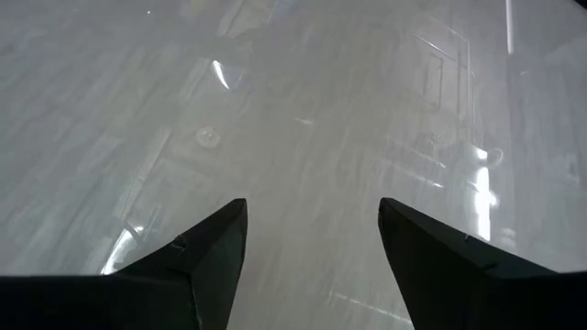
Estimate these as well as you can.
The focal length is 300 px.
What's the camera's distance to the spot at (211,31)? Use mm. ~176 millimeters.
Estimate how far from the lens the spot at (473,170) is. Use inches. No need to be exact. ~9 inches.
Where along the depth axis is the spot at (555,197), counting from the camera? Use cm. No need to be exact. ~26 centimeters.
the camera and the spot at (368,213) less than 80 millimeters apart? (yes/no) No.
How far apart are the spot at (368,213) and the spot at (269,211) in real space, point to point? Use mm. ~61 millimeters.
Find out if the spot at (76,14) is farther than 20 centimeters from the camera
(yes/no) No.
